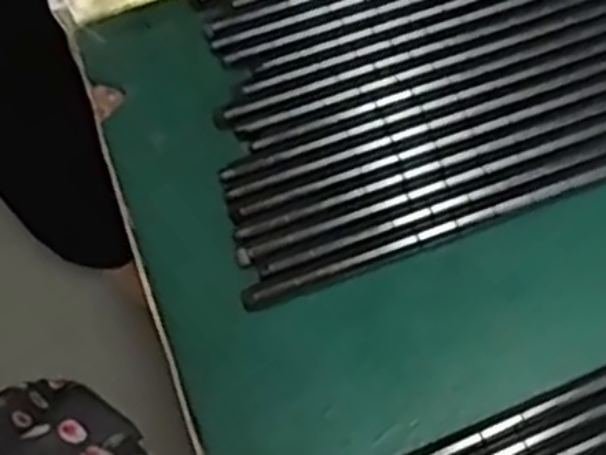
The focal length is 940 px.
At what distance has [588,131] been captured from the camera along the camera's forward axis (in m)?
0.325

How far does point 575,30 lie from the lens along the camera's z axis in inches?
13.60

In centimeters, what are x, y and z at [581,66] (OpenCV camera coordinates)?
(10.3, -6.0, 33.8)

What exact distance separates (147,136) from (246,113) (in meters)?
0.037

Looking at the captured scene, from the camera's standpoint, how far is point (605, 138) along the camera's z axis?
12.69 inches

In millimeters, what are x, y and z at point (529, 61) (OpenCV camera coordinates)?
(84, -62, 341)

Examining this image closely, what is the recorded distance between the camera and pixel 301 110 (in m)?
0.349

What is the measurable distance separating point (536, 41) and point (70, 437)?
0.209m

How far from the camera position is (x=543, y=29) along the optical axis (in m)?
0.347

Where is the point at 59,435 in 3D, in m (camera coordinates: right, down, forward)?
(-0.063, 0.055, 0.267)

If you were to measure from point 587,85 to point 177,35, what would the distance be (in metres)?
0.159

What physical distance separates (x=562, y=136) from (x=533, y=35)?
46 millimetres

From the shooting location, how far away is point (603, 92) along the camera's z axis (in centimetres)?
33.0

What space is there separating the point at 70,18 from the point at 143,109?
59 mm

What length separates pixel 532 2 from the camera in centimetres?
35.3

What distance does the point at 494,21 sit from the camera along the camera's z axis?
1.151 feet

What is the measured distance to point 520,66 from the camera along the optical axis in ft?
1.117

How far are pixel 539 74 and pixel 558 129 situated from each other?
0.081ft
